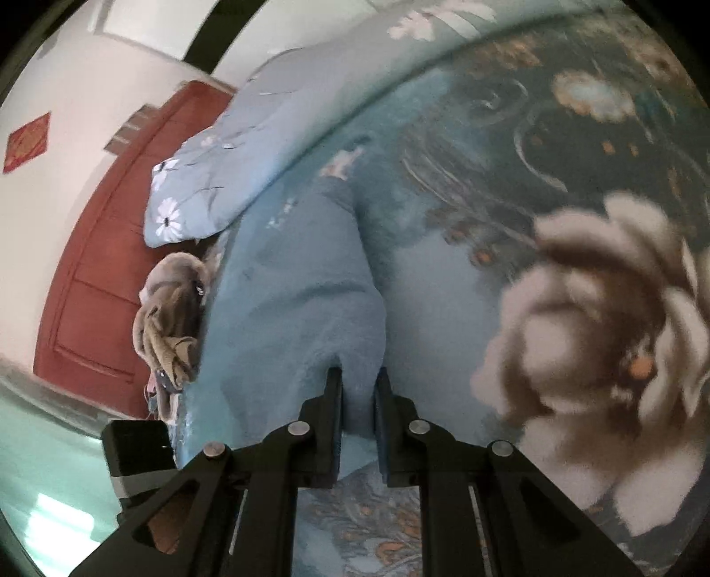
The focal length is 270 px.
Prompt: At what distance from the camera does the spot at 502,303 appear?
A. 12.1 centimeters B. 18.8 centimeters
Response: A

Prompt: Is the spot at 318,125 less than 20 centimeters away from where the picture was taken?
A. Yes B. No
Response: B

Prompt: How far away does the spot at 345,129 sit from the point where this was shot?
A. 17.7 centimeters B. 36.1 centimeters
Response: B

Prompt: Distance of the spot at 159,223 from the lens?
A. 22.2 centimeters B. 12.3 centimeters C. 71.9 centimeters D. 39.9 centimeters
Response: C

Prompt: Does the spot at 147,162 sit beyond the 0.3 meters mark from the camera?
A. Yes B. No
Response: A

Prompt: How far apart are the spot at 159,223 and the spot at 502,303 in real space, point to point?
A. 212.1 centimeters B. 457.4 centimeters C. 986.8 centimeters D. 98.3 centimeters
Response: D

